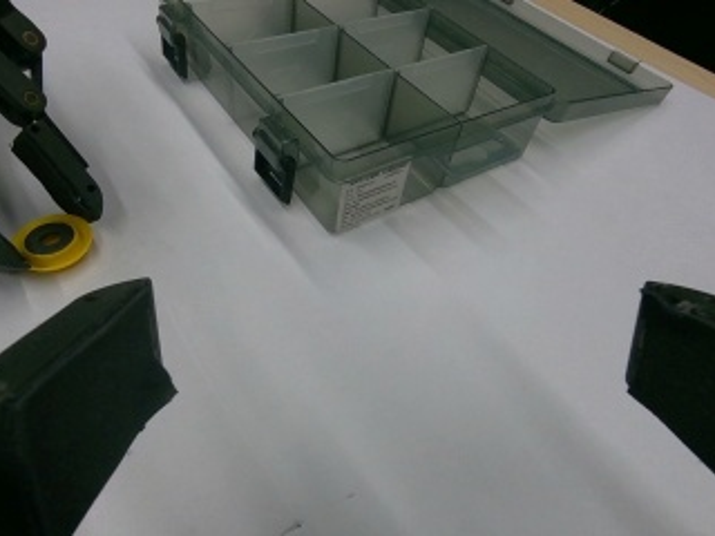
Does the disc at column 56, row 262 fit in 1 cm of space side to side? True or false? False
